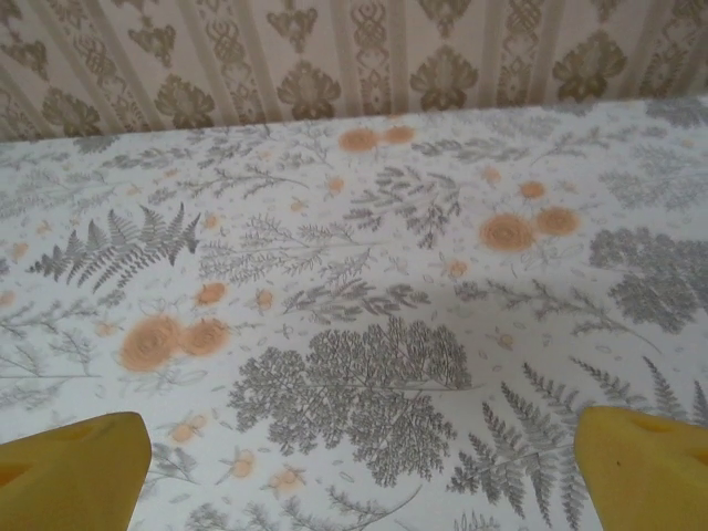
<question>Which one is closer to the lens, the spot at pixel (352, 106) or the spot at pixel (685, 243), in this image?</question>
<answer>spot at pixel (685, 243)</answer>
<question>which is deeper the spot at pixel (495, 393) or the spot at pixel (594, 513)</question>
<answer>spot at pixel (495, 393)</answer>
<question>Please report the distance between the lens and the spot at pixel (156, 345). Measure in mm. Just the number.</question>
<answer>315</answer>
